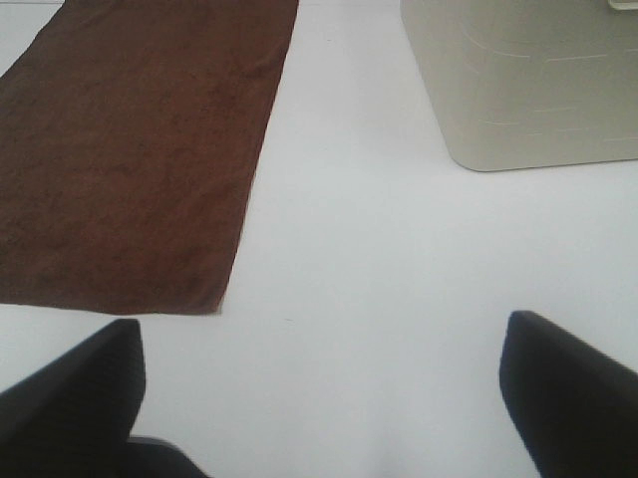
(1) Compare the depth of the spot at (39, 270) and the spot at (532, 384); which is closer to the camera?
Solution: spot at (532, 384)
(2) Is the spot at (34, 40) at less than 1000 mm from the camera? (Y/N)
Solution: Y
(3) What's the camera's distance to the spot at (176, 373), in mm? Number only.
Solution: 360
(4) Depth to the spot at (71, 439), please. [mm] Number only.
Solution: 88
